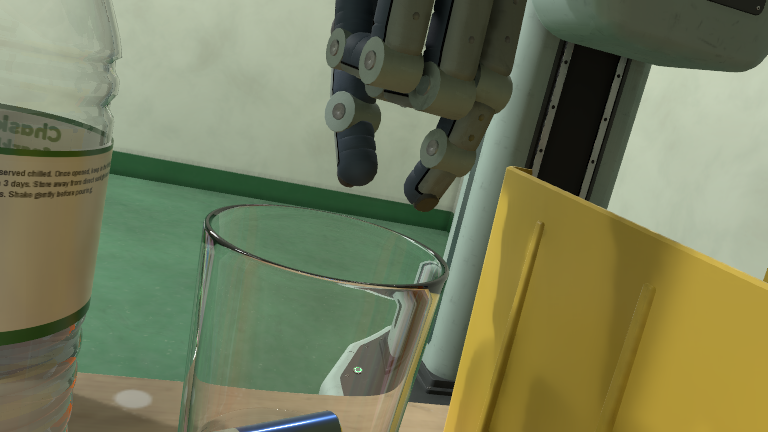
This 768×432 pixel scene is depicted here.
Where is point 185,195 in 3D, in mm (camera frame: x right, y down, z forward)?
(-820, -85, 2758)

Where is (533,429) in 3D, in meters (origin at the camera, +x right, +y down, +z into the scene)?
(0.046, 0.066, 0.206)

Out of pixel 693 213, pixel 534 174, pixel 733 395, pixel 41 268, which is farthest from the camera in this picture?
pixel 693 213

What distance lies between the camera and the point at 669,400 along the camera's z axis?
15.3 centimetres

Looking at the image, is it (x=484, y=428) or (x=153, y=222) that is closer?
(x=484, y=428)

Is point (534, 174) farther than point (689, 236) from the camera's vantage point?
No

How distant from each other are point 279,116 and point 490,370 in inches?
109.57

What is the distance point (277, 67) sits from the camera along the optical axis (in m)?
2.876

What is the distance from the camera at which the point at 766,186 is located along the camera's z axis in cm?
151.0

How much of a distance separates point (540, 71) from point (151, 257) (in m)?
1.430

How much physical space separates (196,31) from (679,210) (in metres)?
1.995

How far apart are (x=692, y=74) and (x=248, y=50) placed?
1.772 metres

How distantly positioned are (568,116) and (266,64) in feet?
7.081

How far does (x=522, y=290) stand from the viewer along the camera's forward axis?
0.726 feet

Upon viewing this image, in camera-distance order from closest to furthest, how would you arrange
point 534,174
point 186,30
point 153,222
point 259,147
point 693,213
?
point 534,174
point 693,213
point 153,222
point 186,30
point 259,147

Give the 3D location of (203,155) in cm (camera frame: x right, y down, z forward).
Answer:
(-78.4, -26.3, 289.8)

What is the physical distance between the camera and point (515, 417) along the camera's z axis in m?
0.217

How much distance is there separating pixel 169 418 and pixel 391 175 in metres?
2.880

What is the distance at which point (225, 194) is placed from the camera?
2939mm

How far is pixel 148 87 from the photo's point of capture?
2773 mm

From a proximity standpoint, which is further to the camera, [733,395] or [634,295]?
[634,295]

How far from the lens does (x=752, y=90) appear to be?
1.594m

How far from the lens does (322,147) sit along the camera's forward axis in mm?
3013
